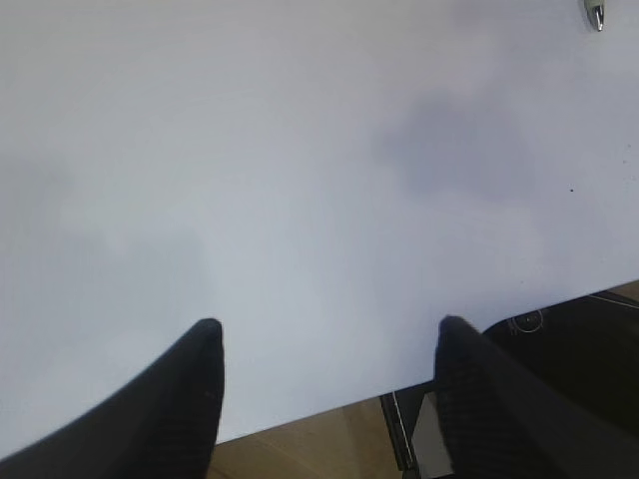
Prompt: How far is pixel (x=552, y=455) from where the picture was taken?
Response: 6.6 cm

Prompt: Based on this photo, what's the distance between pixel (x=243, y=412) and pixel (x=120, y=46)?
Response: 28.0 cm

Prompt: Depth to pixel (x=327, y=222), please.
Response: 34.8 cm

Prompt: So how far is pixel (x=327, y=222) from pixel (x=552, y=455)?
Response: 28.5 cm

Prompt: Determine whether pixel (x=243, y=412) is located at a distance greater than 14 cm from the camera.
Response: Yes

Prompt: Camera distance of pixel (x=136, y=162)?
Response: 36.0 cm

